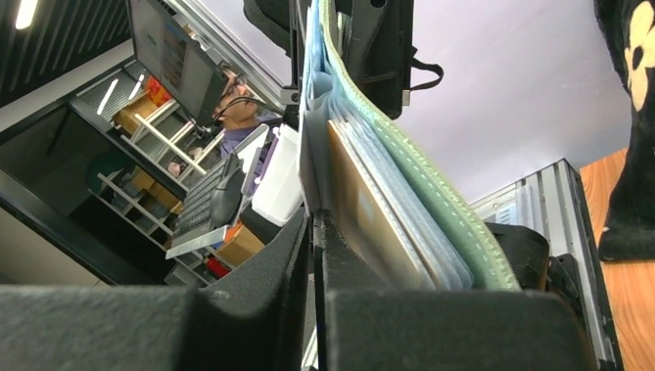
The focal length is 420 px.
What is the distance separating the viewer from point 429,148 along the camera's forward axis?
0.764 metres

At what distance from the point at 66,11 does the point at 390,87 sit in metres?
4.180

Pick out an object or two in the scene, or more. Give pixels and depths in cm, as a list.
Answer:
- tan card (365, 210): 11.0 cm

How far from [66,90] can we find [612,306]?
4.765m

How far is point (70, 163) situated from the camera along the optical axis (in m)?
4.312

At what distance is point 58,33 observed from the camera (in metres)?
3.611

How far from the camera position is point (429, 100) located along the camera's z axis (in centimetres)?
70.4

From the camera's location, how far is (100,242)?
13.484ft

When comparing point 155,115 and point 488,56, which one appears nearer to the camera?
point 488,56

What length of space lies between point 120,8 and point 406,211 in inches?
194.77

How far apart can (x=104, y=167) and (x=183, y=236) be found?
4.238 metres

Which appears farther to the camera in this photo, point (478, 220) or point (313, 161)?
point (313, 161)

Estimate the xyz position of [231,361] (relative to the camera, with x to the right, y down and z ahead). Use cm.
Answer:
(-1.0, 1.8, 4.5)

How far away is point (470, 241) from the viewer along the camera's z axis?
89 mm

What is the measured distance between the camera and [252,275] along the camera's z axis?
3.40 inches

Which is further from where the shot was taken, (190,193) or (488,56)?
(190,193)

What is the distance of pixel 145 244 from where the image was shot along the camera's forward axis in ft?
14.933

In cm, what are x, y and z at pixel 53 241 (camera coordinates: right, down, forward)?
(-241.7, 48.9, 373.3)
